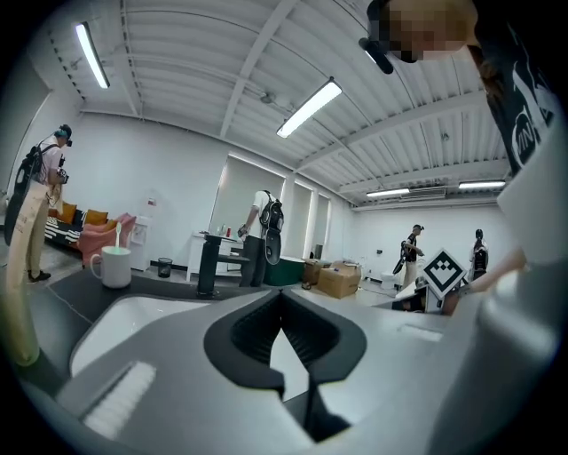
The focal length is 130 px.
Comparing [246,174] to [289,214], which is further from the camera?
[289,214]

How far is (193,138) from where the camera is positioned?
2.196 metres

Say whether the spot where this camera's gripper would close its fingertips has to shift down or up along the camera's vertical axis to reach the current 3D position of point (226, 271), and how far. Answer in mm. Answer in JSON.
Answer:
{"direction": "down", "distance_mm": 758}

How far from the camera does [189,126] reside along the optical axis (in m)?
1.970

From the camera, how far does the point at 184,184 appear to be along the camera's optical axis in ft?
7.175

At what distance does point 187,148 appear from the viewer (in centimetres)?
216.4

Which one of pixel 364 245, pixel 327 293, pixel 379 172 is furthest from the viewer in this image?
pixel 364 245

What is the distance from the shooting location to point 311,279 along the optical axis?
2.781m

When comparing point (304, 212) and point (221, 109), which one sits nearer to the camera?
point (221, 109)

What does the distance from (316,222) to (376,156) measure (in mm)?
2455

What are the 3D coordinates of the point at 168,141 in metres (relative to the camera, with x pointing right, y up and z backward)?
(-2.215, 1.635, -1.929)

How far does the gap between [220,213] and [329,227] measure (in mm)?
3352

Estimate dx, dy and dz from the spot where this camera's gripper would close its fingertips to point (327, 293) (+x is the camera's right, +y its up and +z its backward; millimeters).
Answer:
(963, -1359, -2336)

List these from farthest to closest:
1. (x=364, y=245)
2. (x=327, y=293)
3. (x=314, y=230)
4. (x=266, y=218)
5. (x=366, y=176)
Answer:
(x=364, y=245) > (x=314, y=230) > (x=366, y=176) > (x=327, y=293) > (x=266, y=218)

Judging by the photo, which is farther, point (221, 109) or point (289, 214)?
point (289, 214)

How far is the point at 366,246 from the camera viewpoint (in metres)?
4.490

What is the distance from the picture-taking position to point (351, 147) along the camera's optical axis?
7.372ft

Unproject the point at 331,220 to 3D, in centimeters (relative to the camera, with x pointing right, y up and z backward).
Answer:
(173.4, 11.1, -433.2)

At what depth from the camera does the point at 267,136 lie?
8.109ft

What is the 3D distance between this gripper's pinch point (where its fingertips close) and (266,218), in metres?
1.662

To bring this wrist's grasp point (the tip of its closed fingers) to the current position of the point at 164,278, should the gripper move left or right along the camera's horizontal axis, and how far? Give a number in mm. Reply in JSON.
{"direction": "left", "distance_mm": 1827}

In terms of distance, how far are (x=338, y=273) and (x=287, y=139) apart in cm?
286.9

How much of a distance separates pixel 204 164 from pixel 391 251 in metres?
5.927

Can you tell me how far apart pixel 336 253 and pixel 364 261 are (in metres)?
1.152

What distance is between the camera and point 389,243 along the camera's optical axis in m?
3.863

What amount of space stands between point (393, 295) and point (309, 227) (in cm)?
295.8

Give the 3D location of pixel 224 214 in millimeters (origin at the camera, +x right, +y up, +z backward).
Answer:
(-1172, 199, -2678)
